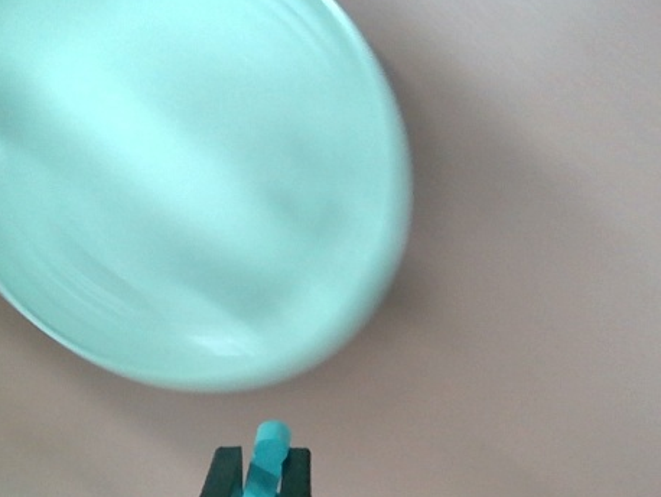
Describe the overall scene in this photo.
A shiny, round mint-green dish, partly cut off by the frame, sits over a plain pinkish-beige surface. At the bottom edge, dark gripper jaws hold a small teal-blue object with a rounded end. The picture is somewhat blurry and a soft shadow falls beside the dish.
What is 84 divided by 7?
It is 12.
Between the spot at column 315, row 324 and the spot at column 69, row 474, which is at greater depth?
The spot at column 69, row 474.
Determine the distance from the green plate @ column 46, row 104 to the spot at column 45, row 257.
Approximately 7.3 centimeters.
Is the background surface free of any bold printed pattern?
Yes, the surface looks plain.
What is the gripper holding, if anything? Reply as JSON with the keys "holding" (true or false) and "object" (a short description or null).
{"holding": true, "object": "small teal-blue rod-like object with a rounded end"}
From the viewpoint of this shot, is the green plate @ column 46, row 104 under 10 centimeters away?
No.
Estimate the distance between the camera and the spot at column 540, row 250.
Approximately 24.8 centimeters.
